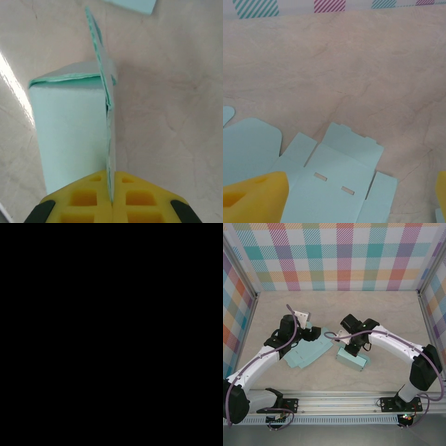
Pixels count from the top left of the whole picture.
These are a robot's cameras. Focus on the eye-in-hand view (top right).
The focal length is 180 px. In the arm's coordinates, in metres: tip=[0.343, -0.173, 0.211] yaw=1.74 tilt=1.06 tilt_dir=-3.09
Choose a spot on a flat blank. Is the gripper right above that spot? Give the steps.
Flat blank: at (335, 176)
Going straight down, the gripper lands at: (333, 214)
Offset right in the picture ≈ 0.000 m
Offset up in the picture ≈ 0.050 m
Picture right, in the arm's axes = (cos(yaw), sin(yaw)) = (cos(1.74), sin(1.74)) = (-0.168, 0.986)
Picture up, in the arm's axes = (-sin(yaw), cos(yaw)) = (-0.986, -0.168)
Move = offset right × picture right + offset up × picture up = 0.000 × (-0.168, 0.986) + 0.050 × (-0.986, -0.168) = (-0.049, -0.008) m
Goal = tip + move = (0.343, -0.173) + (-0.049, -0.008) = (0.294, -0.181) m
Distance to move = √((-0.049)² + (-0.008)²) = 0.050 m
Lined up (within 0.02 m)? 0.050 ≥ 0.02, so no
